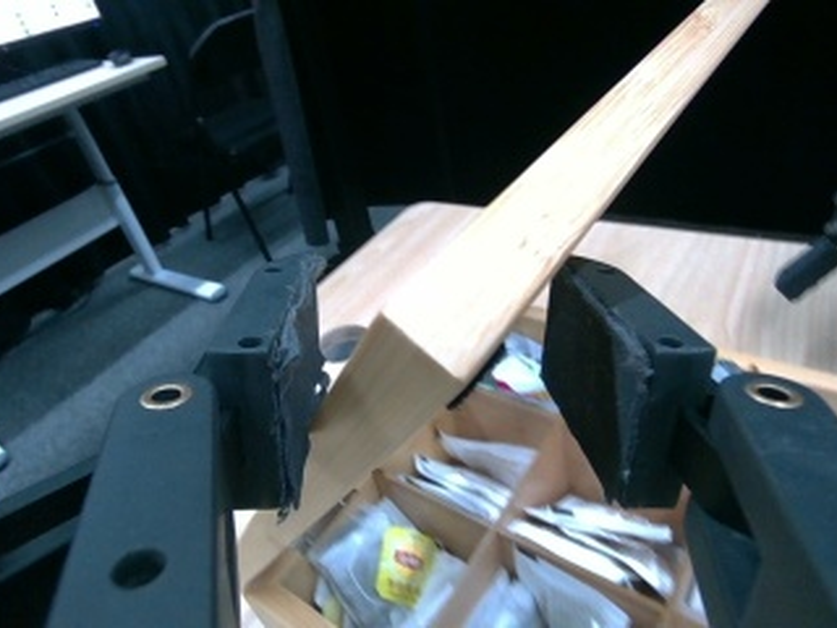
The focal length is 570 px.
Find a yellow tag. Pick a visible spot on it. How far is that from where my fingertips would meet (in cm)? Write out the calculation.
Where the fingertips would meet: at (445, 324), depth ≈ 11.2 cm
Yellow tag: at (409, 550), depth ≈ 26.2 cm
Ahead = object depth - fingertip depth = 26.2 - 11.2 = 15.0 cm
Right of the fingertips ≈ -0.3 cm
Down from the fingertips ≈ 10.7 cm
Total distance = √(ahead² + right² + down²) = √(15.0² + (-0.3)² + 10.7²) = 18.4 cm
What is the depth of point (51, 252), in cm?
178.9
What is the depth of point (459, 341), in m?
0.074
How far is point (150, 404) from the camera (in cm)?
6.9
